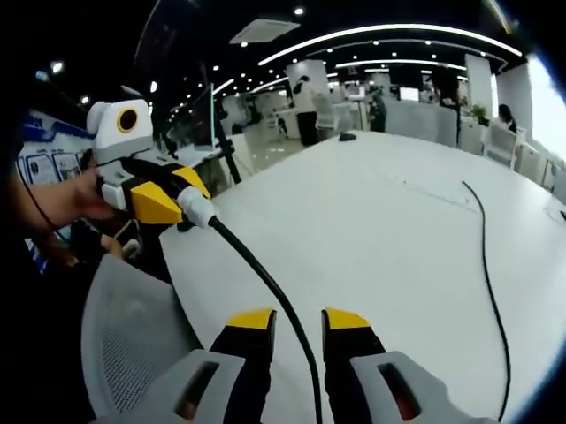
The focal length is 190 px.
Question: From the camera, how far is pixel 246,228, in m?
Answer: About 0.44m from the camera.

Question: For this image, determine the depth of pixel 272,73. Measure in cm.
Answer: 459cm or so.

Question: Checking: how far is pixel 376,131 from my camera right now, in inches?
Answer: Roughly 84in.

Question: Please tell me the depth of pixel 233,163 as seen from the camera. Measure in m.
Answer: Roughly 0.78m.

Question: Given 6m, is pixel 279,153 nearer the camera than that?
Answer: yes

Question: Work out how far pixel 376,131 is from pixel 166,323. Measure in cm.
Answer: Straight line: 270cm.

